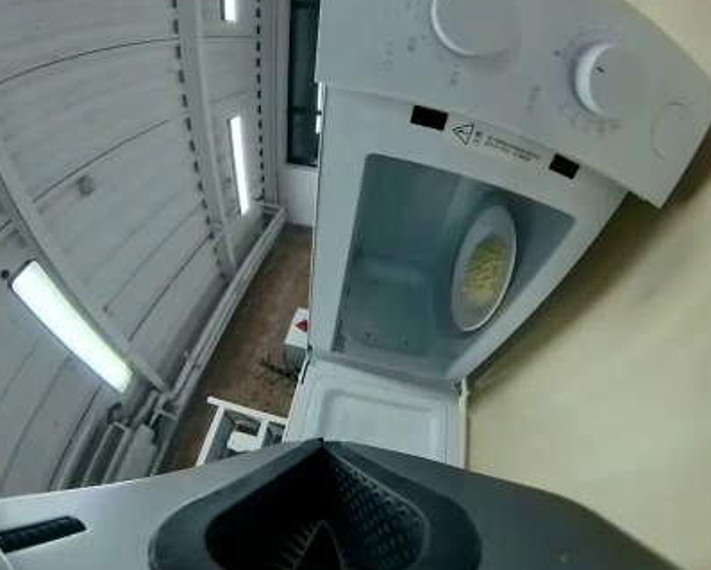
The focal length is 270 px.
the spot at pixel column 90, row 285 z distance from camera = 1.521 meters
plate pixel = column 483, row 268
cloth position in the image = Not in the image
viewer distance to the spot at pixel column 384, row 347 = 0.420 meters
